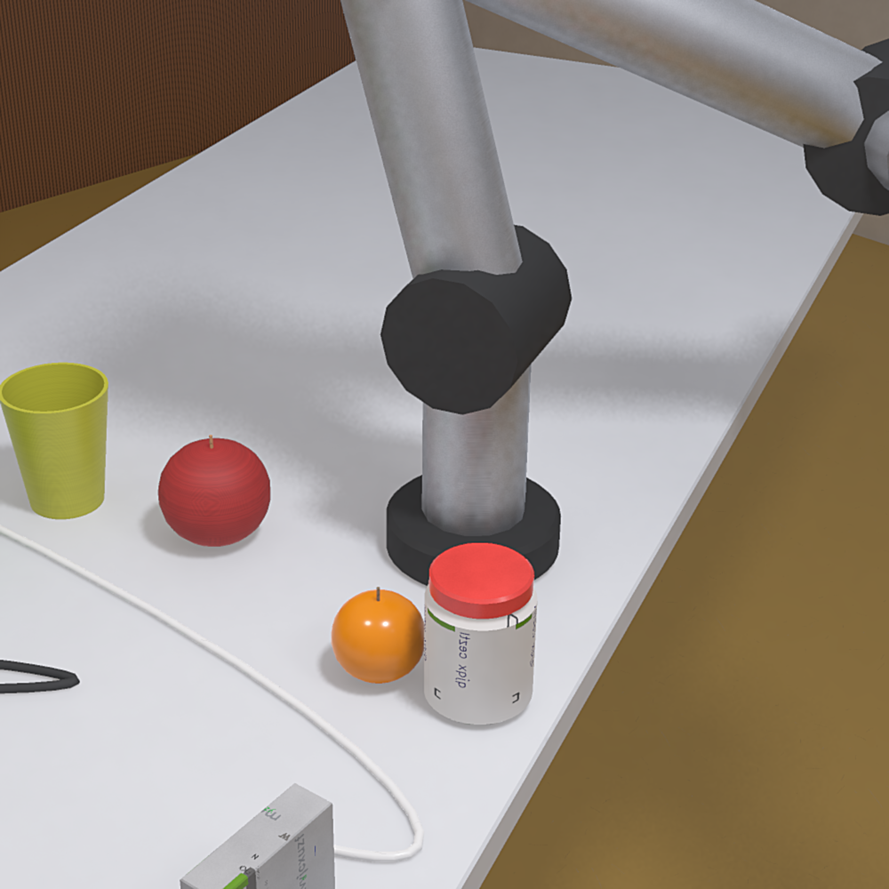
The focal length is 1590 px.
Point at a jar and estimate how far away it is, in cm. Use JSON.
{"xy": [479, 634], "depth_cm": 97.6}
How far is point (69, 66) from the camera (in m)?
4.086
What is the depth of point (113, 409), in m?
1.373
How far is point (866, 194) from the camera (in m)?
1.113
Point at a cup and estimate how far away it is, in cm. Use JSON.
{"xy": [60, 437], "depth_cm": 117.7}
